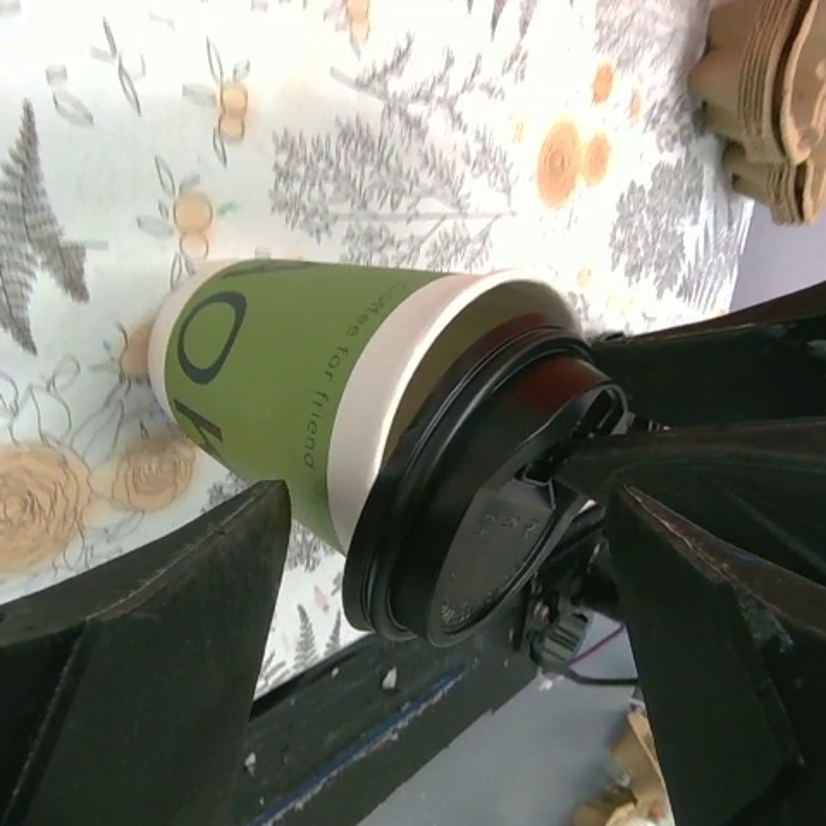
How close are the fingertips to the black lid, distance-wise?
About 0.013 m.
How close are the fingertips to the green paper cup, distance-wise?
About 0.046 m.
